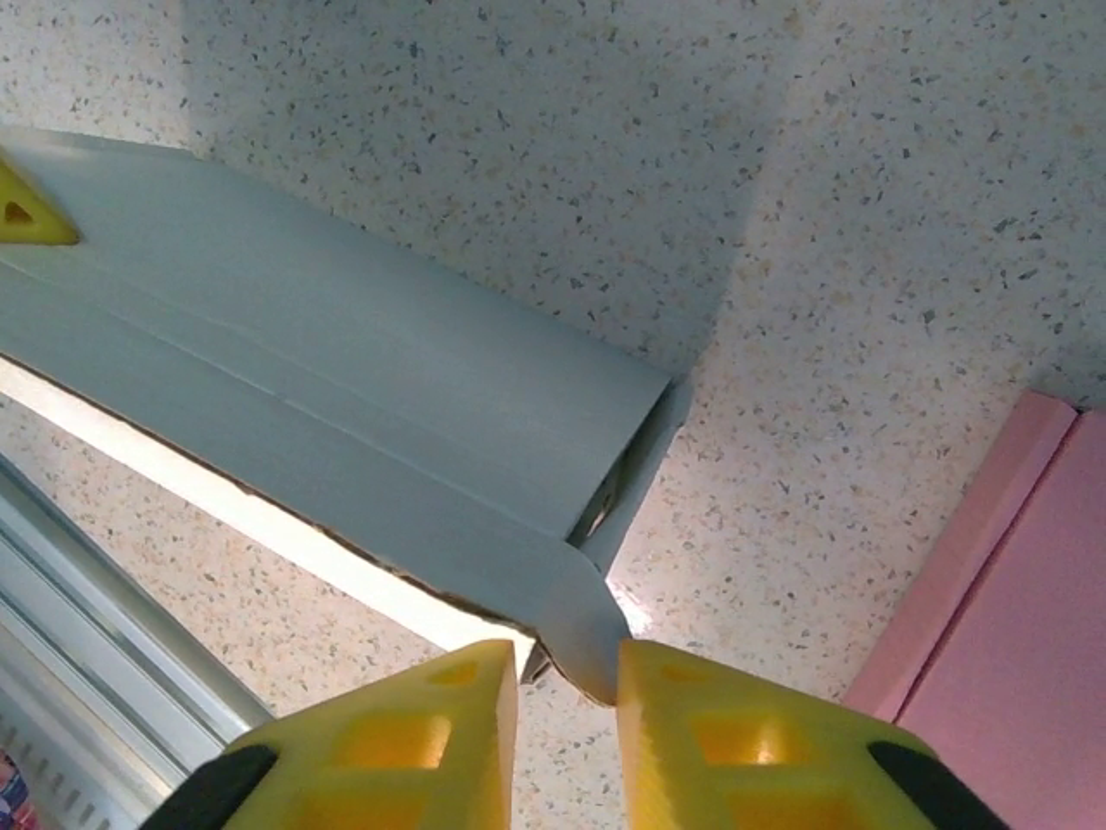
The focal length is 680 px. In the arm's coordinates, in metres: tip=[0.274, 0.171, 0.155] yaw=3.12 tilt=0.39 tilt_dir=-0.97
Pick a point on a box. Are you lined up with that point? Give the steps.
Box: pixel (348, 398)
Spot straight below the gripper: (582, 636)
Offset right in the image ≈ -0.049 m
Offset up in the image ≈ 0.034 m
Image right, in the arm's axes = (cos(yaw), sin(yaw)) = (cos(3.12), sin(3.12)) = (-1.000, 0.022)
Image up, in the arm's axes = (-sin(yaw), cos(yaw)) = (-0.022, -1.000)
Move = offset right × image right + offset up × image up = -0.049 × (-1.000, 0.022) + 0.034 × (-0.022, -1.000) = (0.048, -0.035) m
Goal = tip + move = (0.274, 0.171) + (0.048, -0.035) = (0.322, 0.136) m
Length of the move = √(0.048² + (-0.035)²) = 0.059 m
Lined up (within 0.02 m)? 0.059 ≥ 0.02, so no
